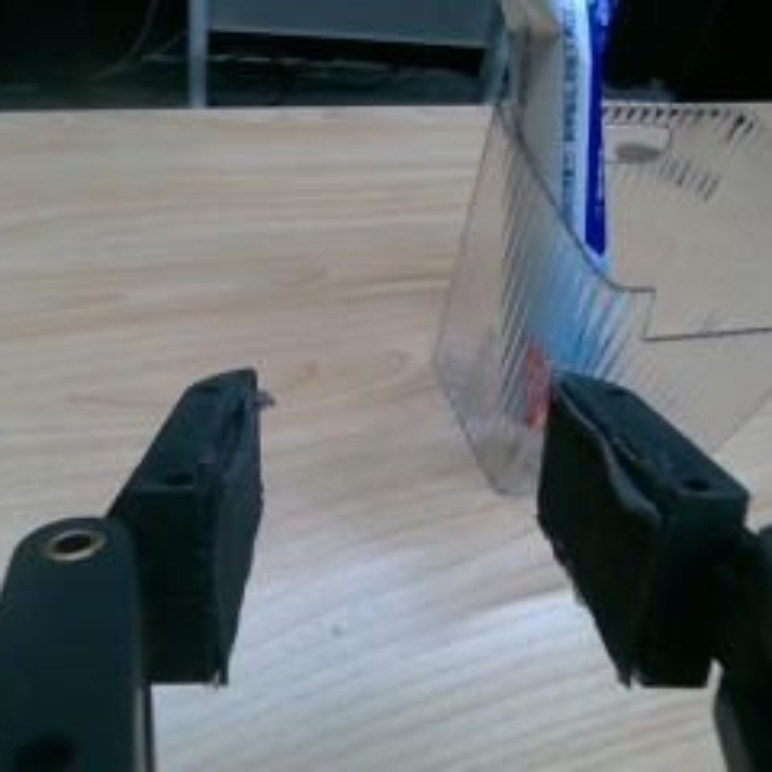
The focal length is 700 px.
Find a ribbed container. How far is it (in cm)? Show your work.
Position in the image: (747, 265)
Endpoints: (460, 422), (763, 125)
Apparent size = sqrt((763 - 460)**2 + (422 - 125)**2) = 424 px
Actual size ~ 15.8 cm
Depth = focal length * actual size / apparent size = 700 * 15.8 / 424 = 26.1 cm
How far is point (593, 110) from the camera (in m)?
0.20
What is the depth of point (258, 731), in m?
0.20
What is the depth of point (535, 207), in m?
0.21
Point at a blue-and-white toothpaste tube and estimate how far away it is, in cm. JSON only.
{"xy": [554, 130], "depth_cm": 20.6}
